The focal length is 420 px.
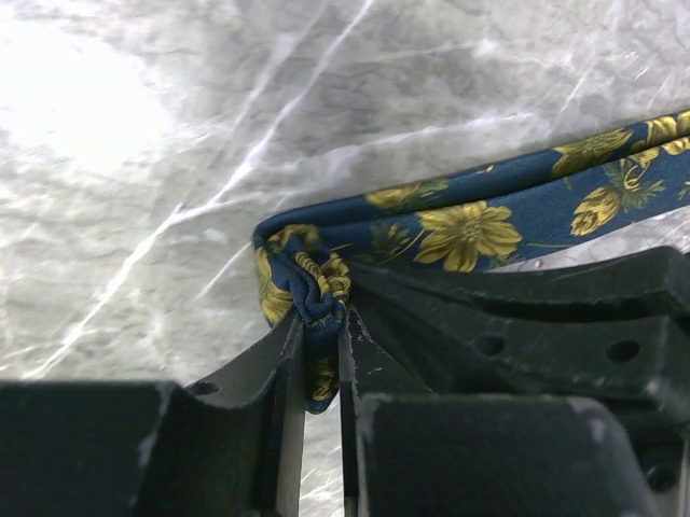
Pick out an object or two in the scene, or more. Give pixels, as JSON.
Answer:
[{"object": "navy tie", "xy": [464, 226]}]

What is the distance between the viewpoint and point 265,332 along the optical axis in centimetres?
19.7

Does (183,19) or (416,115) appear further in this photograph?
(416,115)

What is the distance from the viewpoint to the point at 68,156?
0.454 ft

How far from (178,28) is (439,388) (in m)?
0.138

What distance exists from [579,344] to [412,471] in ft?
0.304

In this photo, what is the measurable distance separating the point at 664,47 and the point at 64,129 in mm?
225

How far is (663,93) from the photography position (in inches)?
7.02

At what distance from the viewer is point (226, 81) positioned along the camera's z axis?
0.451 ft

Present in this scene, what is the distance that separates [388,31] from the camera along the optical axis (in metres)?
0.141

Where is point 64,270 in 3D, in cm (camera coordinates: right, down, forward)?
(-10.6, 0.4, 15.9)

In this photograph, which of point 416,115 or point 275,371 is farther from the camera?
point 416,115

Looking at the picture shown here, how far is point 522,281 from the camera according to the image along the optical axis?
13.6 centimetres

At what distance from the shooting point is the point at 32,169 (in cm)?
13.8

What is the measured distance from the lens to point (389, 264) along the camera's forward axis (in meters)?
0.163

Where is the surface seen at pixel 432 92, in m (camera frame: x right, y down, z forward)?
(0.033, -0.063, 0.155)

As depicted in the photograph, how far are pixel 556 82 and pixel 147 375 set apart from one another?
0.216m
